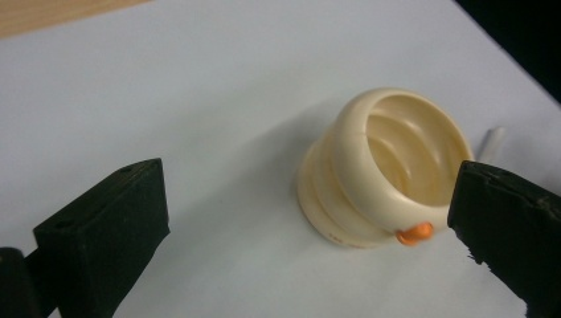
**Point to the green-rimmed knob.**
Green-rimmed knob not visible

